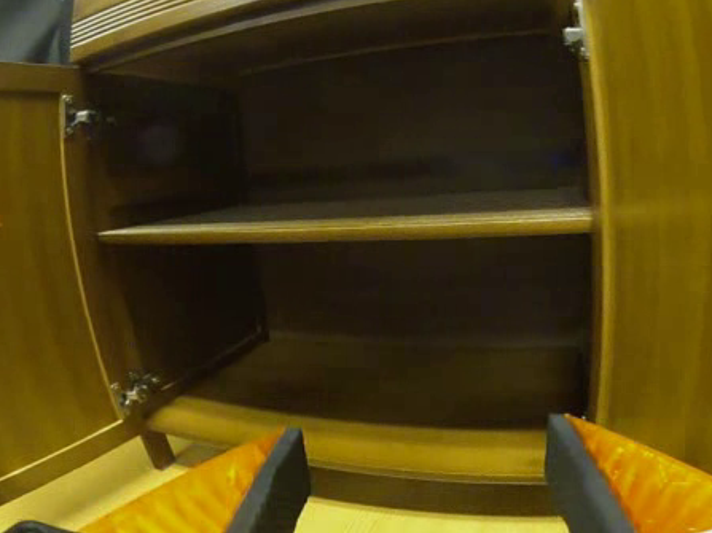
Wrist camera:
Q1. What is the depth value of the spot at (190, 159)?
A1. 73.3 cm

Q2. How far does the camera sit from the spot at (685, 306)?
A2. 19.3 cm

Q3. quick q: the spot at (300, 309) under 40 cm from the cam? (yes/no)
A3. No

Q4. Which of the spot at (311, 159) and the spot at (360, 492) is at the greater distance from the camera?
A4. The spot at (311, 159)

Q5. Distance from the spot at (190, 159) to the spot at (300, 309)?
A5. 36.7 cm

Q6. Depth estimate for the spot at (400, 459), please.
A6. 51.9 cm

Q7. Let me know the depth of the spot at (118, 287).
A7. 59.9 cm

